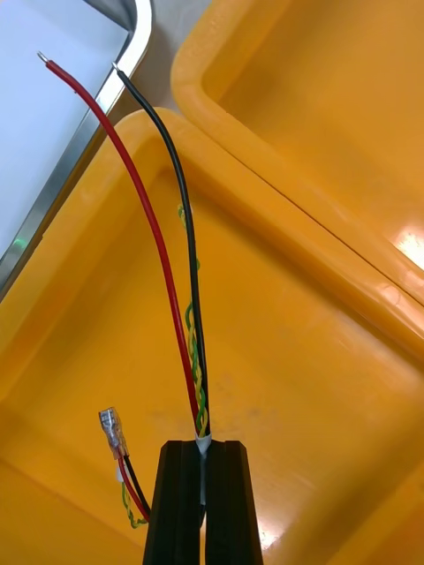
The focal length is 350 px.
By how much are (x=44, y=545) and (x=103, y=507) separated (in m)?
0.047

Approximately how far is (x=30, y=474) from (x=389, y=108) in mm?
389

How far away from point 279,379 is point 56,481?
7.90 inches

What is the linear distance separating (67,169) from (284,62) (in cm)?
16.0

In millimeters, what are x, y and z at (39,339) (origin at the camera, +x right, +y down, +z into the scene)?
(-124, 43, 260)

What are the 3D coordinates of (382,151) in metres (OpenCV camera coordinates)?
(0.124, -0.091, 0.240)

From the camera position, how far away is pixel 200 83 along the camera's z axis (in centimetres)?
17.3

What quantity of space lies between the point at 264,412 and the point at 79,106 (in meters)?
0.262

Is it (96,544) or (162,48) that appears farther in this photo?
(96,544)

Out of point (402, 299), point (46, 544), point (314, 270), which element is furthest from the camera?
point (46, 544)

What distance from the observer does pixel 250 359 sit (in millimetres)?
266

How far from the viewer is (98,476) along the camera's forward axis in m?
0.282

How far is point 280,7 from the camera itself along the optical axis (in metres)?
0.223

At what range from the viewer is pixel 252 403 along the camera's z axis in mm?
272

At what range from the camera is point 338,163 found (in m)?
0.242

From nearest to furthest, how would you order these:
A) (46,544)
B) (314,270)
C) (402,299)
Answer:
(402,299) → (314,270) → (46,544)

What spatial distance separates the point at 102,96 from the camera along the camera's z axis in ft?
0.689

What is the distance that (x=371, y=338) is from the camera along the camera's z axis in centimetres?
26.4

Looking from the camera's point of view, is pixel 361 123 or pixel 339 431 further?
pixel 339 431

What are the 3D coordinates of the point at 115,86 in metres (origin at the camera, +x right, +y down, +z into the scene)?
(-0.055, -0.120, 0.211)

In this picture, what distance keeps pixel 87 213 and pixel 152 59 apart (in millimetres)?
127

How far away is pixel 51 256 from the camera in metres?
0.186
